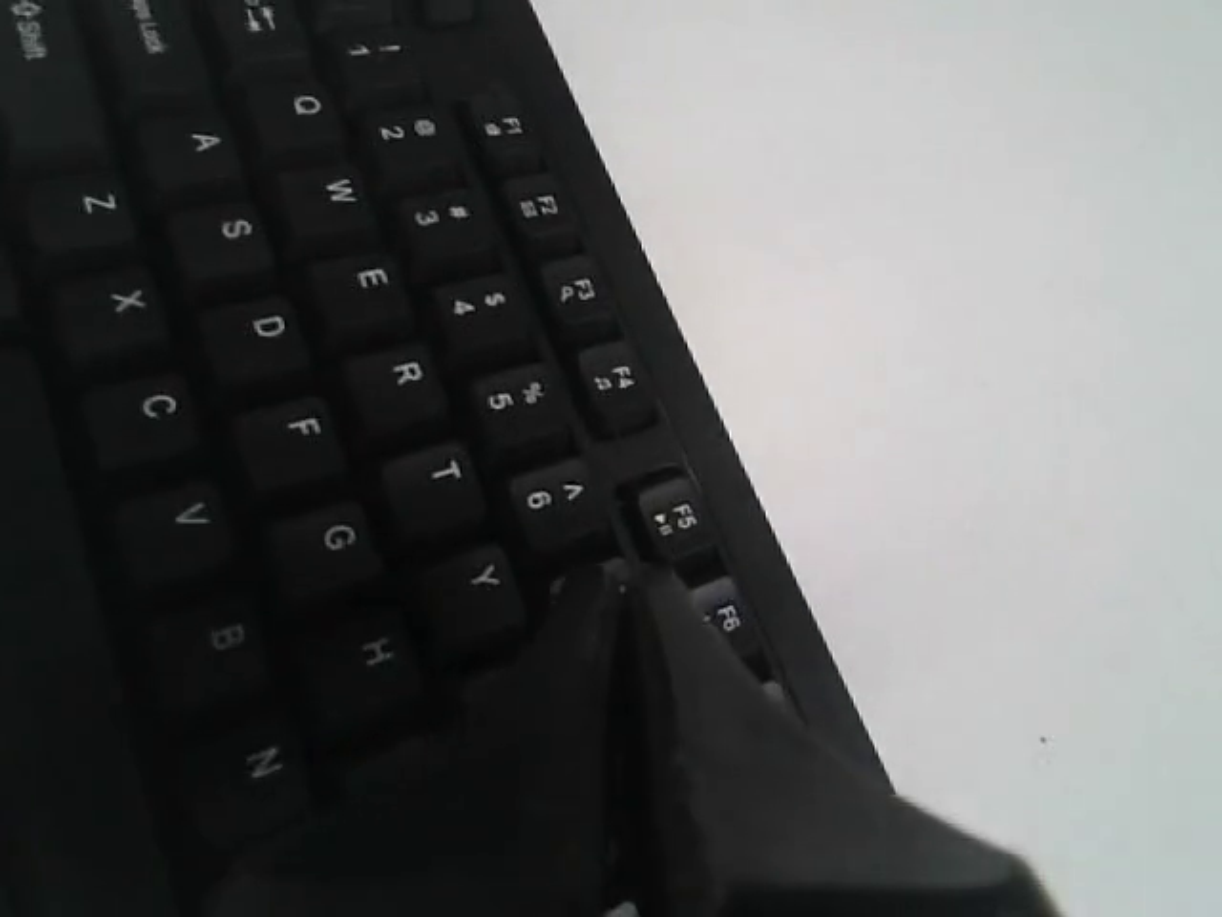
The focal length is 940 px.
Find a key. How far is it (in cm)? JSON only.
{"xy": [176, 539], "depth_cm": 13.9}
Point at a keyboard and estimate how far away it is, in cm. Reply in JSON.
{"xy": [350, 373], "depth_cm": 15.6}
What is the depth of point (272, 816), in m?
0.131
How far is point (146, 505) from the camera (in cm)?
13.9
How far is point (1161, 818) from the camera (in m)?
0.207
